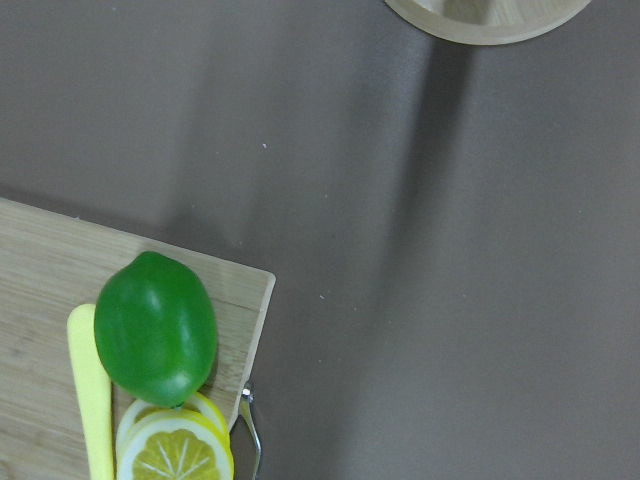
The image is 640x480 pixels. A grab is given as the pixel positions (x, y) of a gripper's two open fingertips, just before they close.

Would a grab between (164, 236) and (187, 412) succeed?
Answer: Yes

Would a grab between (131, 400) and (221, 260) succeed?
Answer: Yes

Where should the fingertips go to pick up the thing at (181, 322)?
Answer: [[111, 264], [225, 395]]

